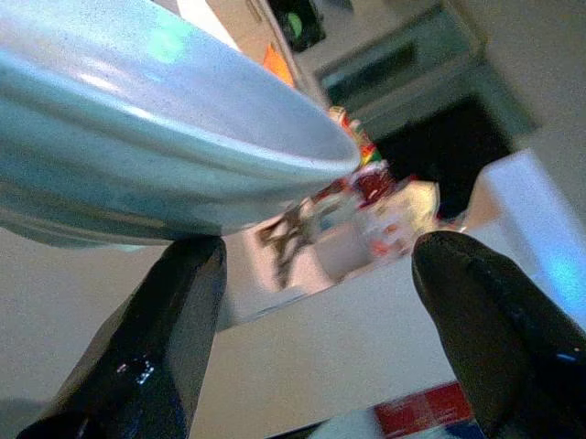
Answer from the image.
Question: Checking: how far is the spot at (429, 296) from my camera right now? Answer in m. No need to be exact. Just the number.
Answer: 0.10

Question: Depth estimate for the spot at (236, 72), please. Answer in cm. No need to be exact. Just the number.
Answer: 20

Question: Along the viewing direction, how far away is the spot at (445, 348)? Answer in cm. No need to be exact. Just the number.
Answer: 9

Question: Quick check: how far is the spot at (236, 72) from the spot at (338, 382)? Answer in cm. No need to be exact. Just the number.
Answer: 24

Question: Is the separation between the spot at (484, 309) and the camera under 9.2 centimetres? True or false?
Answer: true

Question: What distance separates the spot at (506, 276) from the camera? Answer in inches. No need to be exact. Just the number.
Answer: 3

